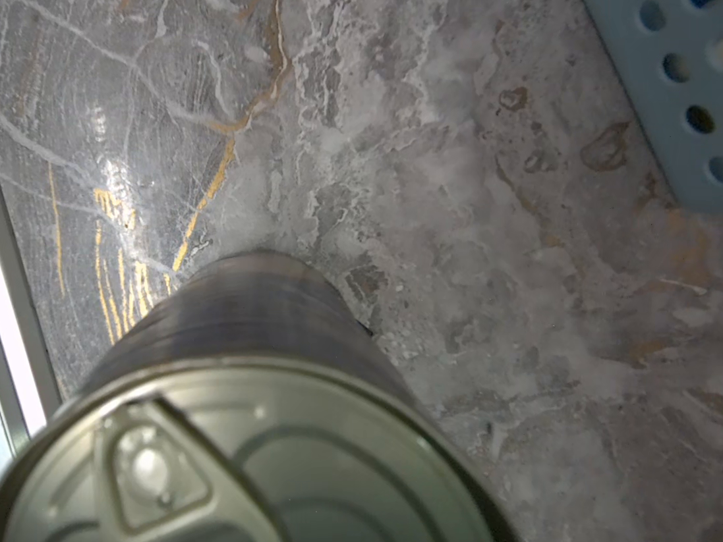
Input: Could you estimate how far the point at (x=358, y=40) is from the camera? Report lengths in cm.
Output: 14.9 cm.
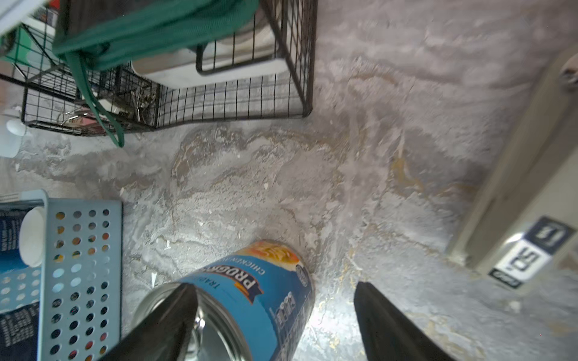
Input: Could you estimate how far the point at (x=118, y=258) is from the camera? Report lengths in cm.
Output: 28.9 cm.
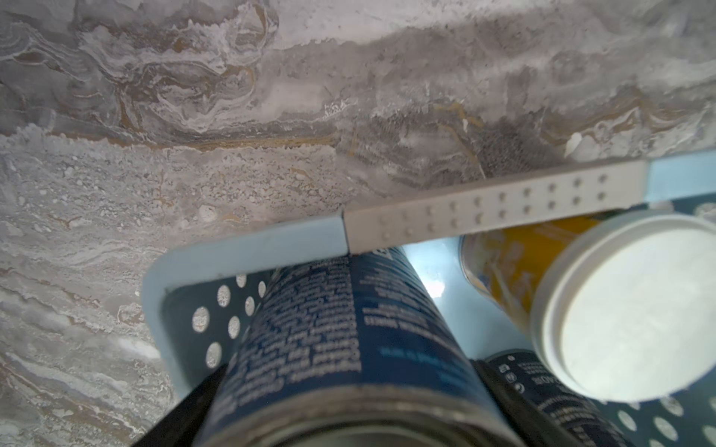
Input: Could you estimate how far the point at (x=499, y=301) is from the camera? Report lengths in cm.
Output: 11.3 cm.
